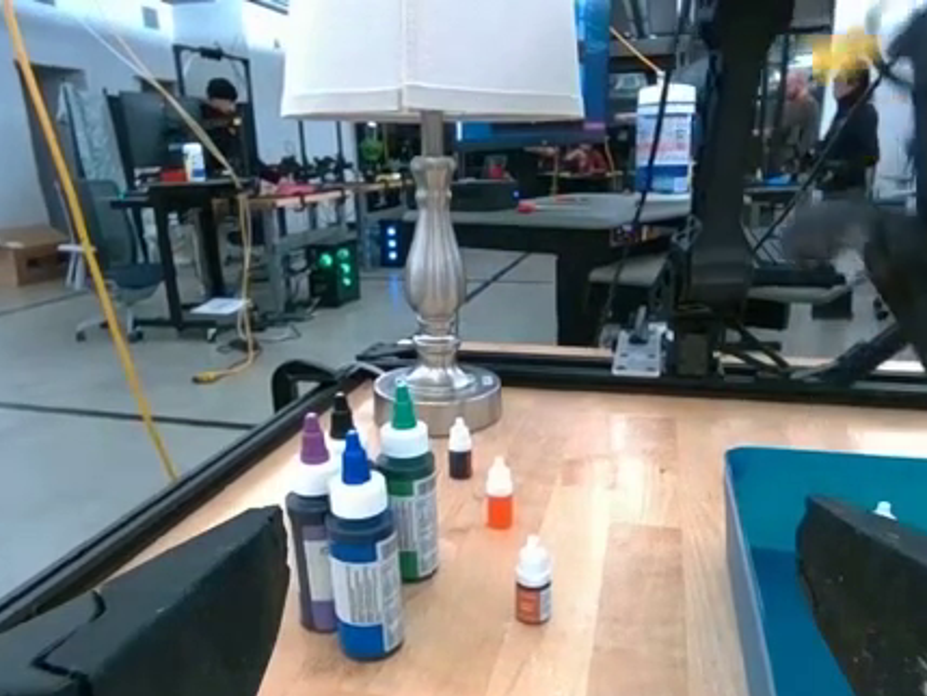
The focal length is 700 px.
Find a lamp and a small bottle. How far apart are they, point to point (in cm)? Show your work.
Lamp: at (392, 61), depth ≈ 47.1 cm
Small bottle: at (536, 565), depth ≈ 38.3 cm
Difference in the image plane ≈ 33.1 cm
Depth difference = 47.1 − 38.3 = 8.8 cm
Distance = √(difference in the image plane² + depth difference²) = √(33.1² + 8.8²) = 34.2 cm
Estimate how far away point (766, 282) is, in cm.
90.1
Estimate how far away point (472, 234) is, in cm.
120.1
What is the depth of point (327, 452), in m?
0.364
